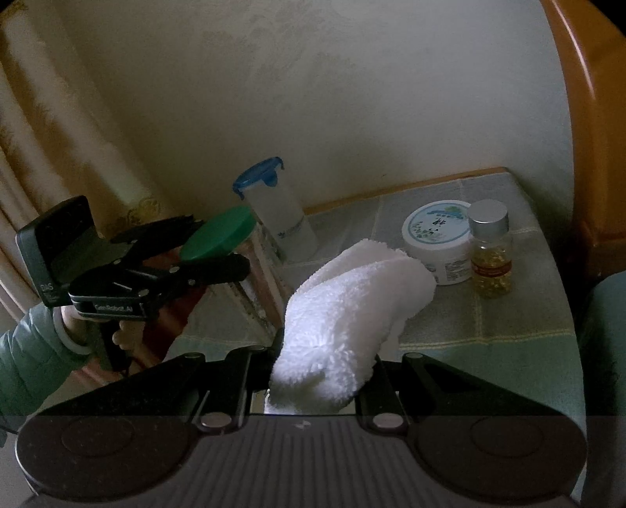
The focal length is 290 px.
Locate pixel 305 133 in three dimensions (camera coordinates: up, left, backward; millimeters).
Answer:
(254, 0, -514)

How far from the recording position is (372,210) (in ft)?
1.64

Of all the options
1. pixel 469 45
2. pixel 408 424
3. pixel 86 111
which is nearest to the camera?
pixel 408 424

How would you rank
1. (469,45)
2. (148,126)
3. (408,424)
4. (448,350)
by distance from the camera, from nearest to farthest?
1. (408,424)
2. (448,350)
3. (469,45)
4. (148,126)

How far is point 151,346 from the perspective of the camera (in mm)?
542

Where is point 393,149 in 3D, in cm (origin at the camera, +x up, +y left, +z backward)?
(21.2, -15.7, -48.0)

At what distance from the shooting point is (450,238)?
279 mm

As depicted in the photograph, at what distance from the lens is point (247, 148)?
1.888 feet

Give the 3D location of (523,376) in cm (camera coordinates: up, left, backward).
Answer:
(-9.6, -19.1, -18.9)

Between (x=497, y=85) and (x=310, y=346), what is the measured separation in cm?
50.0

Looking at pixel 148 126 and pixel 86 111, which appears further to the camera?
pixel 148 126

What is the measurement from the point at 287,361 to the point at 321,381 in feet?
0.04

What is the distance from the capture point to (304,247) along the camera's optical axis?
470 millimetres

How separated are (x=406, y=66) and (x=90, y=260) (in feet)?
1.63

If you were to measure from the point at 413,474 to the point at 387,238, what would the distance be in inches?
16.01

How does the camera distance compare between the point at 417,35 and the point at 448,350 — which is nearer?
the point at 448,350

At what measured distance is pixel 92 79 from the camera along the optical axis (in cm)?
51.4

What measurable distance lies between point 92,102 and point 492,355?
931mm

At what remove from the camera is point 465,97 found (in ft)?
1.19

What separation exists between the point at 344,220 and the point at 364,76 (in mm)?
262

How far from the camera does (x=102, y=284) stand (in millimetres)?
162

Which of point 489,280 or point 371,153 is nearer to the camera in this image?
point 489,280

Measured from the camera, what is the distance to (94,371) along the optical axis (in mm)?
409
